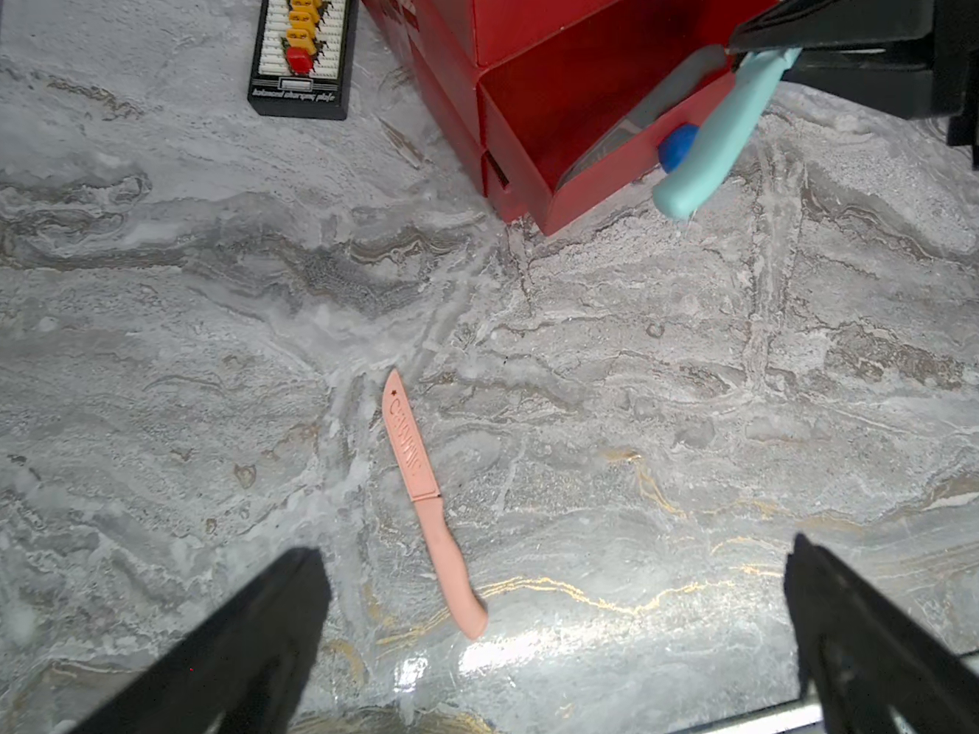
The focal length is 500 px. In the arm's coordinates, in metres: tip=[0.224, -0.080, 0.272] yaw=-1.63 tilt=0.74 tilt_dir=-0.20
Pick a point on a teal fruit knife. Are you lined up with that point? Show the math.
Teal fruit knife: at (713, 138)
Where the gripper would land, going straight down: (513, 478)
Gap right in the picture ~ 0.067 m
Gap up in the picture ~ 0.129 m
Picture right, in the arm's axes = (cos(yaw), sin(yaw)) = (cos(-1.63), sin(-1.63)) = (-0.059, -0.998)
Picture up, in the arm's axes = (-sin(yaw), cos(yaw)) = (0.998, -0.059)
Move = gap right * picture right + gap up * picture up = 0.067 * (-0.059, -0.998) + 0.129 * (0.998, -0.059) = (0.125, -0.074) m
Goal = tip + move = (0.224, -0.080) + (0.125, -0.074) = (0.349, -0.154) m
Distance to move = sqrt(0.125**2 + (-0.074)**2) = 0.145 m
Lined up (within 0.02 m)? 0.145 >= 0.02, so no
